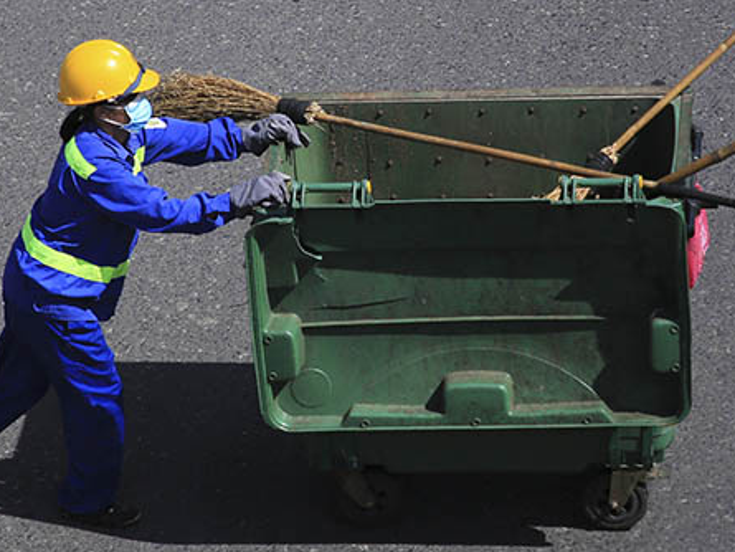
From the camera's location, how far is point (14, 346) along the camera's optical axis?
43.7ft

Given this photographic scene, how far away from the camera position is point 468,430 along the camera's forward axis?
40.7 feet

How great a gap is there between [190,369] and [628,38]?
3556mm

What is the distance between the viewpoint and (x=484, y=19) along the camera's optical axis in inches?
708

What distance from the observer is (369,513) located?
43.6 feet

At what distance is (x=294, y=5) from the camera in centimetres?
1832

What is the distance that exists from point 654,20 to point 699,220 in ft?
14.7

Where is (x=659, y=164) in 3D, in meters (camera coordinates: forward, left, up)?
(13.83, -1.03, 0.39)

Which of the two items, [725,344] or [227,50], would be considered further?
[227,50]

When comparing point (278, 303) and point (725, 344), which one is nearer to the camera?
point (278, 303)

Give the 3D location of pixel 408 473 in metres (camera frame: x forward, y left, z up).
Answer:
(13.05, -0.14, -0.66)

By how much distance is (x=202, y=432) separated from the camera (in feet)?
47.3

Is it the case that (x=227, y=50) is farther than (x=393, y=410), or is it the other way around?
(x=227, y=50)

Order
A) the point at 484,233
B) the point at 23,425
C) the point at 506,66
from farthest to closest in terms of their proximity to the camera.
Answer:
the point at 506,66 → the point at 23,425 → the point at 484,233

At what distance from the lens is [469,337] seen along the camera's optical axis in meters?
12.3

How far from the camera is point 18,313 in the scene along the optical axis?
507 inches

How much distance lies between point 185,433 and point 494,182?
147 centimetres

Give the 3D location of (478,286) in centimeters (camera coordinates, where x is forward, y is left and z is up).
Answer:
(1219, -34, -3)

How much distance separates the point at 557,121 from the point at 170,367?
2069mm

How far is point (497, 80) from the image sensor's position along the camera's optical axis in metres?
17.3

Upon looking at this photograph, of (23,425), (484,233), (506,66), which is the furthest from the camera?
(506,66)

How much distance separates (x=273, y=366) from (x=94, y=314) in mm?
929

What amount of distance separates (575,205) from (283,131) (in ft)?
4.84
